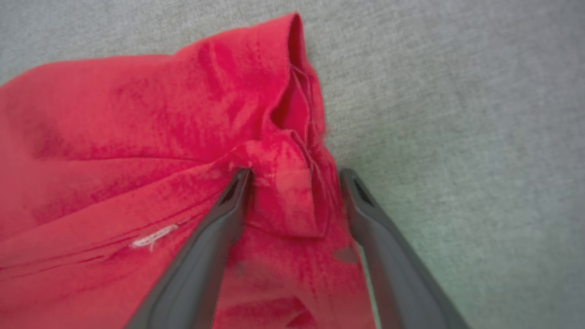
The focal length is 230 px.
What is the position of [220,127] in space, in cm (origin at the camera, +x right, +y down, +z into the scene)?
(-3.1, -1.5, 9.6)

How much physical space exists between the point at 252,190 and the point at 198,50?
0.208 ft

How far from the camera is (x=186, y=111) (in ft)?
0.319

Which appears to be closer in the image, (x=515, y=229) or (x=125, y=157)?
(x=515, y=229)

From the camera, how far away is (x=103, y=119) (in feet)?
0.328

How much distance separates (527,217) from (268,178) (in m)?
0.100

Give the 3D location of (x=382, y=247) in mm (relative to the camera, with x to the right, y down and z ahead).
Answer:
(29, 26, 70)

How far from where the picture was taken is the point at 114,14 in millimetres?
105

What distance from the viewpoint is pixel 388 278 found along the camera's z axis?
2.50 inches

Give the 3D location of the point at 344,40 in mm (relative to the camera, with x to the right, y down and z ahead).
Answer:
(22, -50, 91)

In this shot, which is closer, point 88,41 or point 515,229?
point 515,229

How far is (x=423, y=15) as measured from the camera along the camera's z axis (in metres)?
0.087

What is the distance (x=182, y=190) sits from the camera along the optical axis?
97 millimetres

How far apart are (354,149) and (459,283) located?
6.4 cm

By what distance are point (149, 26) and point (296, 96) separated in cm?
7.8

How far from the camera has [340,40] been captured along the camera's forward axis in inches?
3.58

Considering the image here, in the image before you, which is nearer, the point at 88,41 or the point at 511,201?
the point at 511,201

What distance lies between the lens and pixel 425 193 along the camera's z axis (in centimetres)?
8.5

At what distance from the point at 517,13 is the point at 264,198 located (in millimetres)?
126

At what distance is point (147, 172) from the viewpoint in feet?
0.327
